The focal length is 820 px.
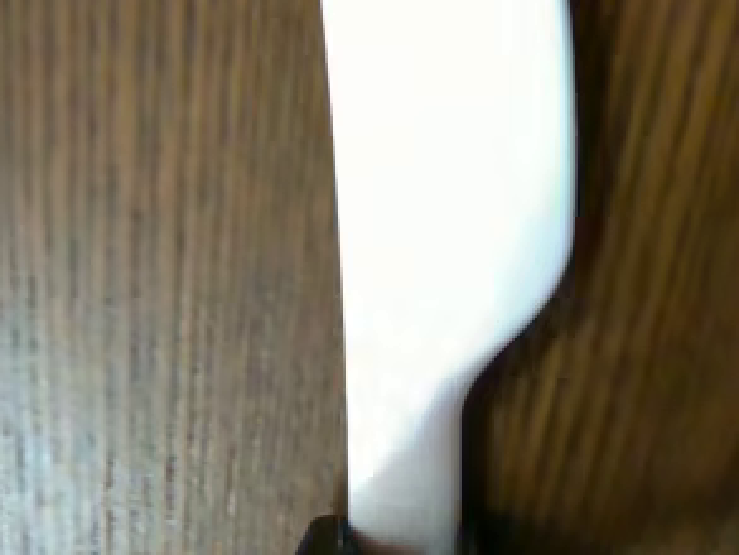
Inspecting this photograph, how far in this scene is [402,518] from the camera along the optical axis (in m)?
0.092

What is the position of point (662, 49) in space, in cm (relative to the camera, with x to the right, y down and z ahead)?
(2.6, -2.1, 7.2)

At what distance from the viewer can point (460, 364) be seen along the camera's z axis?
0.278 feet

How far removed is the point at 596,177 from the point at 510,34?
1.6 centimetres

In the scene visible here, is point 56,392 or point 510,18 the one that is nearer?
point 510,18

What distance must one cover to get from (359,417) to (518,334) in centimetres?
1.9

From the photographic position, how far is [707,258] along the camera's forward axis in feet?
0.259

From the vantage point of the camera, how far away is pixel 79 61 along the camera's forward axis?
0.080 m

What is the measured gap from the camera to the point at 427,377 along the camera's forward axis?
0.086 meters

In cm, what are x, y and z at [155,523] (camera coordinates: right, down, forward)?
(-2.6, 3.0, 10.1)

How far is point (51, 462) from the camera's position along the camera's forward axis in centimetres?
9.9

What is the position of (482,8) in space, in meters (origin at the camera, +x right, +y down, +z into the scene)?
(0.010, -0.024, 0.072)

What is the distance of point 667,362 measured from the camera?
0.084 m

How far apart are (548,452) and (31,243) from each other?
0.197 ft

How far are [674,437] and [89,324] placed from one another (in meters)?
0.065

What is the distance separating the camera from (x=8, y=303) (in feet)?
0.300

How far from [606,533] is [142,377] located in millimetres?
56

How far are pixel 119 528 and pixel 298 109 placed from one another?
57 millimetres

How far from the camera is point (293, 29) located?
76 millimetres
